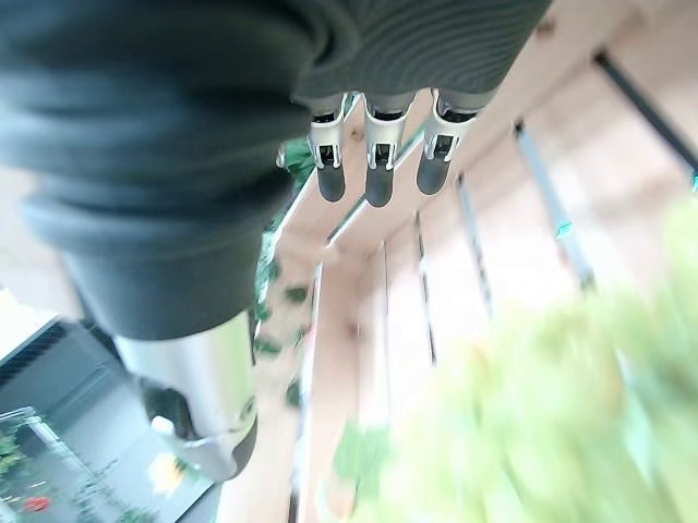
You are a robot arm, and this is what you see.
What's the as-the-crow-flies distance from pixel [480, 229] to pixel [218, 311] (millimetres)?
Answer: Approximately 283 millimetres
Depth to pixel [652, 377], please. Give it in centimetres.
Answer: Approximately 15.6 centimetres
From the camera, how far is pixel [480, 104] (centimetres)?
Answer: Approximately 12.0 centimetres
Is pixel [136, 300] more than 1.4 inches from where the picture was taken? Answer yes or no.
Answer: Yes
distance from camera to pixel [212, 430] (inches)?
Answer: Approximately 3.8 inches
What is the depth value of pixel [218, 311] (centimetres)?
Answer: Approximately 7.3 centimetres
